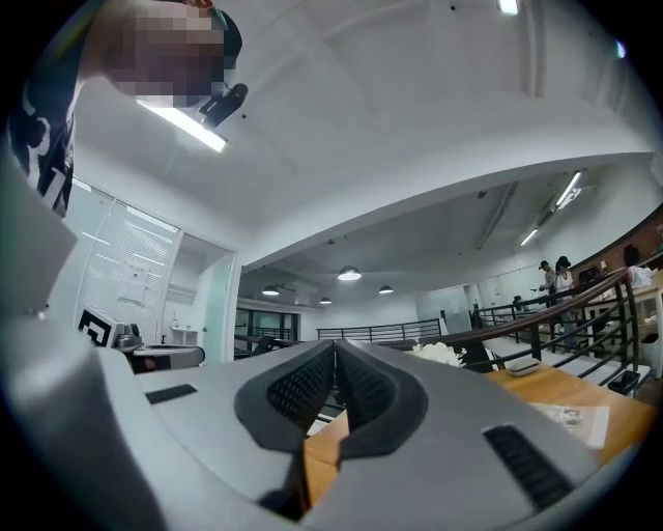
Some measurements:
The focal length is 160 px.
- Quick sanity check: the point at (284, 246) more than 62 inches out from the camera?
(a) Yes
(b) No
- a
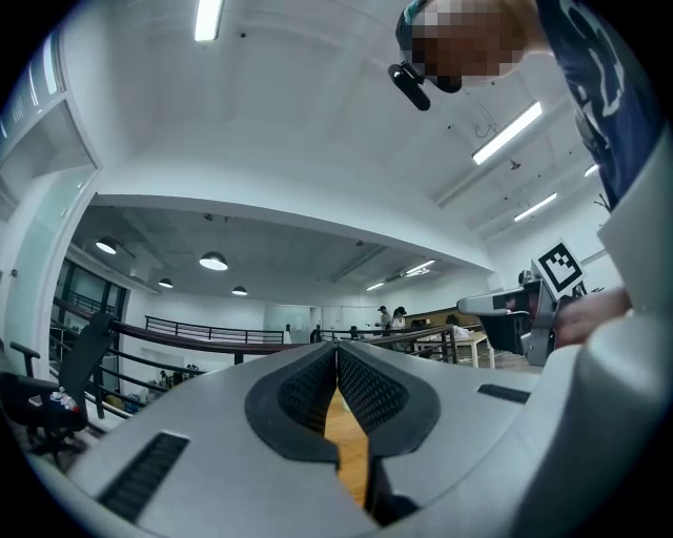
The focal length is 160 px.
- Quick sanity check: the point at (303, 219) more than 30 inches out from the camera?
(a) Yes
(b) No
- a
